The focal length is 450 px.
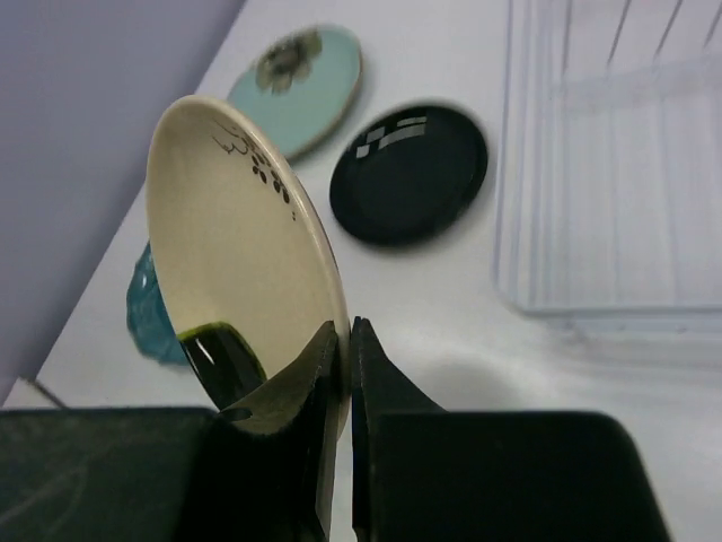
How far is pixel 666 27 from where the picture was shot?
0.353 metres

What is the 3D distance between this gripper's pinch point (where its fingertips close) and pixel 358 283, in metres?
0.240

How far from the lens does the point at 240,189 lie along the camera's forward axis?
175 millimetres

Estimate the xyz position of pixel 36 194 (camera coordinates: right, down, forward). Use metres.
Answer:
(-0.406, -0.099, 0.547)

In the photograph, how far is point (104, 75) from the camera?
58.1 centimetres

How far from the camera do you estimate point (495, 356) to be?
313 mm

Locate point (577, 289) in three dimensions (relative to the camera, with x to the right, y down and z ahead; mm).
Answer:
(147, 11, 305)

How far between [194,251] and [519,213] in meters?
0.245

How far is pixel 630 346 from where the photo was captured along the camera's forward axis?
0.911 ft

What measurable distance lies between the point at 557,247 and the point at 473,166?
9.8cm

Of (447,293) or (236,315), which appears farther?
(447,293)

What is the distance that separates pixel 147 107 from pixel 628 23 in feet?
1.951

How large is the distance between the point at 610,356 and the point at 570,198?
4.75 inches

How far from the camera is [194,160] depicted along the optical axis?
0.614ft

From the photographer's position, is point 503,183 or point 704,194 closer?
point 704,194

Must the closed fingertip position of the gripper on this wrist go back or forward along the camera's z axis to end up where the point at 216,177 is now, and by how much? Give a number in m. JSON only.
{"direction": "forward", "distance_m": 0.035}

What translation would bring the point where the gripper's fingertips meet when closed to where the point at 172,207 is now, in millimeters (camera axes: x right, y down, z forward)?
(-84, -50, 58)

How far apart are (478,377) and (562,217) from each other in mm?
134

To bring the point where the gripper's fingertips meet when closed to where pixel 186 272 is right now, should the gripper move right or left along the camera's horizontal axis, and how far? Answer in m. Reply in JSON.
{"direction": "left", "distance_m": 0.082}

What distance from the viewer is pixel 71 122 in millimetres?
561

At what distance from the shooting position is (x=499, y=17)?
1.438 feet

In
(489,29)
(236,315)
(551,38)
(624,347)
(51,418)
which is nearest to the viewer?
(51,418)

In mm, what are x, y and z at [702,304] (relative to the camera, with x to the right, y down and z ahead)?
(205, 18, 266)

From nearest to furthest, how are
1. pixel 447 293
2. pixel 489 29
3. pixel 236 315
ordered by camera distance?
pixel 236 315 < pixel 447 293 < pixel 489 29

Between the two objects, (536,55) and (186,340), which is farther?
(536,55)

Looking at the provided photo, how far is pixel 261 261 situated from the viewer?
18.1cm

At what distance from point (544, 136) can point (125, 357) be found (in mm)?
478
